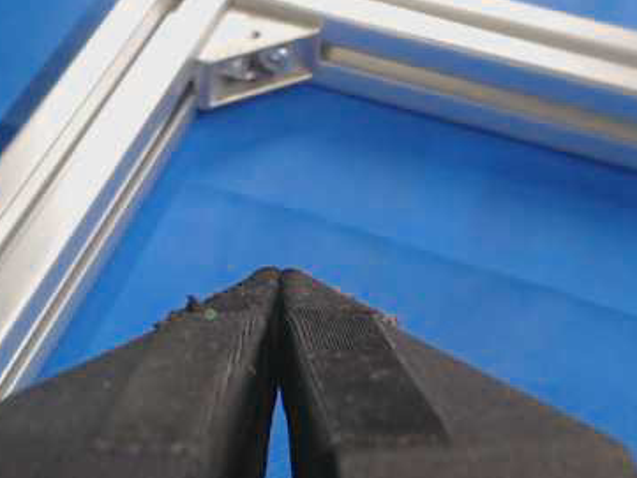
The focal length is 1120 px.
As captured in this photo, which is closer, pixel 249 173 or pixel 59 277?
pixel 59 277

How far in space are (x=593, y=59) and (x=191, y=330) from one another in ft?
0.79

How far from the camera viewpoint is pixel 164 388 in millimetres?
96

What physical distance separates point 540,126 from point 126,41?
126 mm

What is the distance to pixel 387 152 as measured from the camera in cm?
34.0

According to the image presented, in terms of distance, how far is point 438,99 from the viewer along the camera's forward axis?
1.131 ft

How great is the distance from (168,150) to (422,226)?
3.03 inches

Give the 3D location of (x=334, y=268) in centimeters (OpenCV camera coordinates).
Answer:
(0.4, 0.8, 30.6)

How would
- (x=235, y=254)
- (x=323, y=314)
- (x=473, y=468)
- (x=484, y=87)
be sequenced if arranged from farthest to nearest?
(x=484, y=87) → (x=235, y=254) → (x=323, y=314) → (x=473, y=468)

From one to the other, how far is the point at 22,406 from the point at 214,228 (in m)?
0.22

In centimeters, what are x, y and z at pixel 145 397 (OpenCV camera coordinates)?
(-1.4, 1.3, 9.3)

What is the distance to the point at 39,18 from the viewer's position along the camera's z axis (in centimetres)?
37.0

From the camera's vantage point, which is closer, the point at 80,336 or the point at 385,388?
the point at 385,388

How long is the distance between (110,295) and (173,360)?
0.622ft

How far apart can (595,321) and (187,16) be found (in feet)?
0.48

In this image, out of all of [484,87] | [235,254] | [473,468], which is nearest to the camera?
[473,468]

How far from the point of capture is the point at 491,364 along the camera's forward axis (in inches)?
11.38

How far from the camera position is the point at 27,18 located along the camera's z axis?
0.37 m

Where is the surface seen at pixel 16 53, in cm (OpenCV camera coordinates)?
(-9.7, -5.9, 35.7)

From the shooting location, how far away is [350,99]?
13.98 inches

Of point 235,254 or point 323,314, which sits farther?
point 235,254

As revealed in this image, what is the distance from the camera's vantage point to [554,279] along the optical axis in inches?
12.23

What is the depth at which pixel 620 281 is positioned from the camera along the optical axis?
0.31 meters
